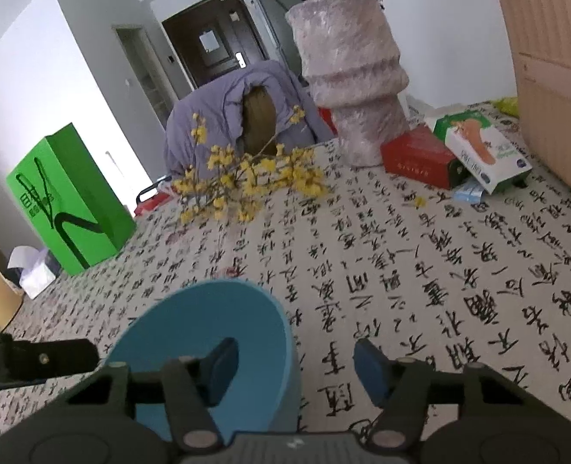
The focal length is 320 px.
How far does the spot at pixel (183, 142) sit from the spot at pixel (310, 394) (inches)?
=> 45.0 inches
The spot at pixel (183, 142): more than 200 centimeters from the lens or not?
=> nope
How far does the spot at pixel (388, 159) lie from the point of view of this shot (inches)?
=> 16.1 inches
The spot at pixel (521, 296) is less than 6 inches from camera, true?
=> nope
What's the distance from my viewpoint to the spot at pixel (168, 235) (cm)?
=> 54.2 centimeters
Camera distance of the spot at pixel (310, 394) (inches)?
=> 8.1 inches
